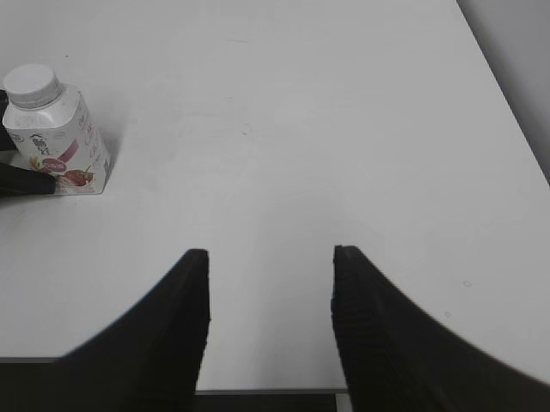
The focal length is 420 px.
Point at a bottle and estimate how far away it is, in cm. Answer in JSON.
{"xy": [53, 137], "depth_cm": 35.2}
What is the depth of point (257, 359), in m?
0.330
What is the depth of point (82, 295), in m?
0.358
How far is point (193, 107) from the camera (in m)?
0.500
